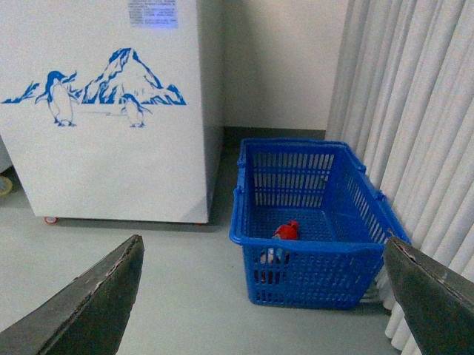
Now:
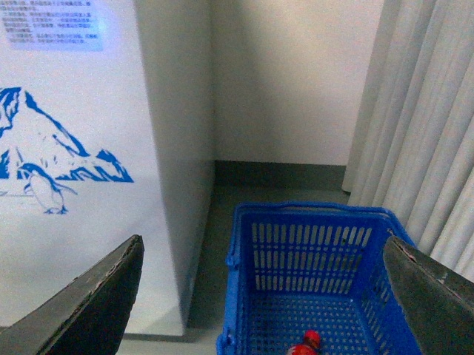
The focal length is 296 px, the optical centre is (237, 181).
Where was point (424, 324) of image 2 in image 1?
on the gripper
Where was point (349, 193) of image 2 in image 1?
hidden
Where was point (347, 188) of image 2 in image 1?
hidden
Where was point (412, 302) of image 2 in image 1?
on the gripper
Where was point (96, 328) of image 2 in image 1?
on the gripper
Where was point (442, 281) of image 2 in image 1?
on the gripper
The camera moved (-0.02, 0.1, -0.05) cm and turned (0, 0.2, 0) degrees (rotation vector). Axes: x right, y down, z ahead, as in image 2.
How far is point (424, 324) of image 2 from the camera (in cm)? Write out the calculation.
Same point in image 1: it moves with the camera, so can't triangulate
Depth ~ 8.2 cm
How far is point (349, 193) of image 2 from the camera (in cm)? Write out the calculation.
Same point in image 1: hidden, so can't triangulate
Depth ~ 103.3 cm
